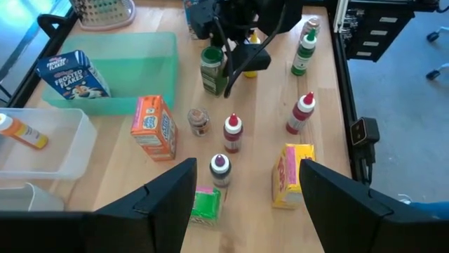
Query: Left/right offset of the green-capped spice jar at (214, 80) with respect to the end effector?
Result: Left by 3.7 centimeters.
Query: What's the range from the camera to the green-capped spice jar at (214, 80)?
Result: 47.1 centimeters.
